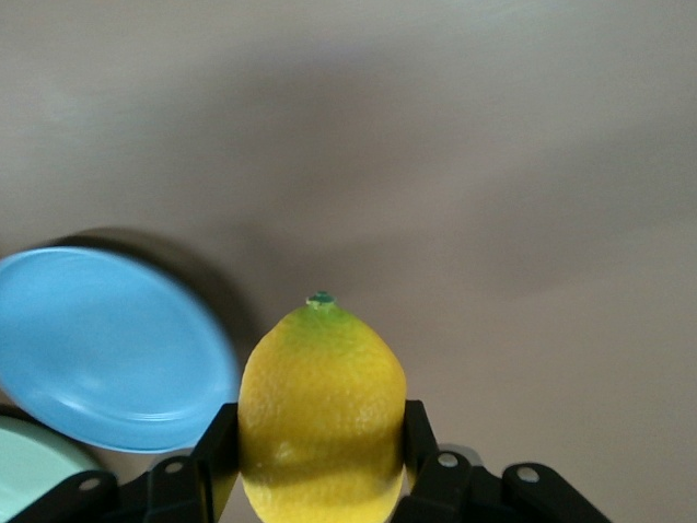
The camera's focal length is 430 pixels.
Operator: Can you see whether pixel (298, 225) or pixel (175, 27) is farther from the camera?
Robot: Pixel (298, 225).
Operator: What's the distance from my viewpoint to pixel (364, 321)?
Robot: About 0.313 m.
Operator: What's the camera's distance to pixel (166, 53)?
Robot: About 0.240 m.
Operator: how far away is pixel (515, 352) from the camera in this shot
Robot: About 0.315 m.
Operator: How much distance lies between pixel (298, 225) and pixel (16, 250), point to point?
Robot: About 0.214 m.
Operator: Which is farther away in this picture, pixel (16, 250) or pixel (584, 48)?
Robot: Pixel (16, 250).
Operator: Distance, pixel (166, 53) to pixel (175, 27)?
Robot: About 0.015 m.
